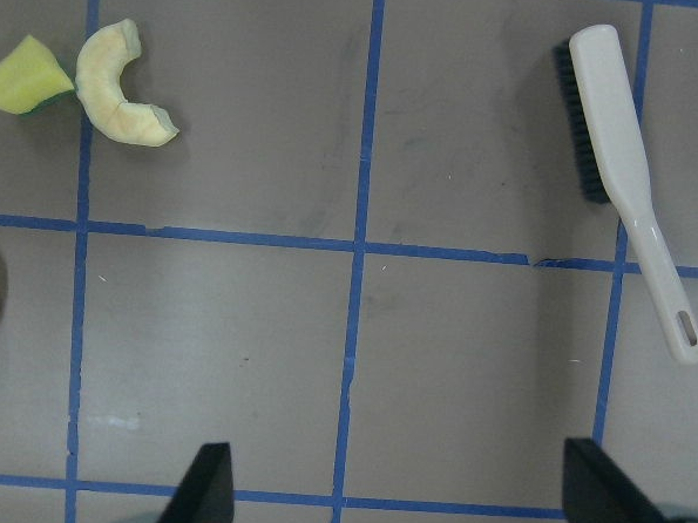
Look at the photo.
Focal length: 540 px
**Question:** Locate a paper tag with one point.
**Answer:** Not in frame

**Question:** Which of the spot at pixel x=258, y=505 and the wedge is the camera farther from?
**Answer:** spot at pixel x=258, y=505

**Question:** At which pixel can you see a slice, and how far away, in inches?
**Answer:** x=99, y=85, 17.5 inches

